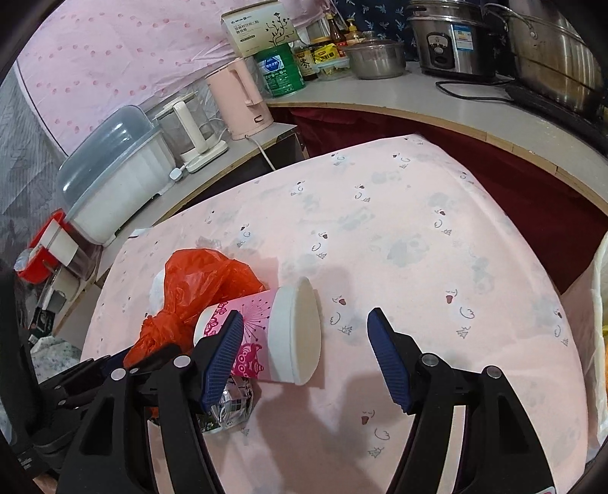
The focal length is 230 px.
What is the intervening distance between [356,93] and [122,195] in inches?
26.04

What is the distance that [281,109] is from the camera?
0.638 meters

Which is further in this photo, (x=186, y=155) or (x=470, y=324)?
(x=186, y=155)

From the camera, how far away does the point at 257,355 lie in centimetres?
12.3

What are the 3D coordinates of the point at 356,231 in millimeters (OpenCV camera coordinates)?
(49, -23, 223)

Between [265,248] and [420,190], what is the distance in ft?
0.591

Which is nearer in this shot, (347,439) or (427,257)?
(347,439)

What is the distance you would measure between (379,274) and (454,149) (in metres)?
0.296

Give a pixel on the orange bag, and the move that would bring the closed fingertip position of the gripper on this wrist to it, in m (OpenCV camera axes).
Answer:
(198, 285), offset (-0.086, -0.013, 0.042)

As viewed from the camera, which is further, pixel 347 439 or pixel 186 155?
pixel 186 155

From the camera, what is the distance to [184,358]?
7.3 centimetres

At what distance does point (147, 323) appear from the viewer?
0.151 m

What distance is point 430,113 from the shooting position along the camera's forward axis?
28.4 cm

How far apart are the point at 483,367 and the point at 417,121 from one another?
0.364 m

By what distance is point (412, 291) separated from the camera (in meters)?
0.166

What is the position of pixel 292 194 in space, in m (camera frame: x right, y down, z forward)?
(-0.017, -0.078, 0.295)

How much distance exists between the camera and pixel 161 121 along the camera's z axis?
0.506m

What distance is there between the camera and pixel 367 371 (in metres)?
0.141
